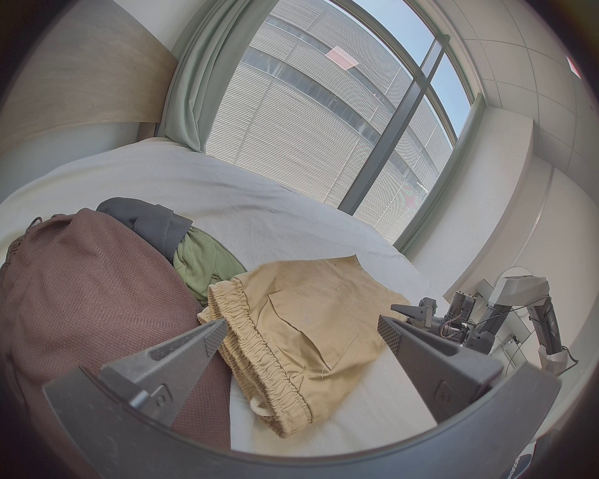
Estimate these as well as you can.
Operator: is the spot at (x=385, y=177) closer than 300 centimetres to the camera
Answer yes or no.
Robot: Yes
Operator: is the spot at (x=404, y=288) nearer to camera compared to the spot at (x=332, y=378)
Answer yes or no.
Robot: No
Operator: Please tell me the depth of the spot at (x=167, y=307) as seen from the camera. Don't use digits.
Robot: Twelve centimetres
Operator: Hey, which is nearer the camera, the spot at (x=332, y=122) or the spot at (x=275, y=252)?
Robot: The spot at (x=275, y=252)
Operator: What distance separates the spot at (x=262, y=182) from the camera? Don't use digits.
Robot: Eighty-four centimetres
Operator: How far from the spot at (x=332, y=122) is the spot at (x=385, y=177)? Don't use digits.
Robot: Seventy-five centimetres
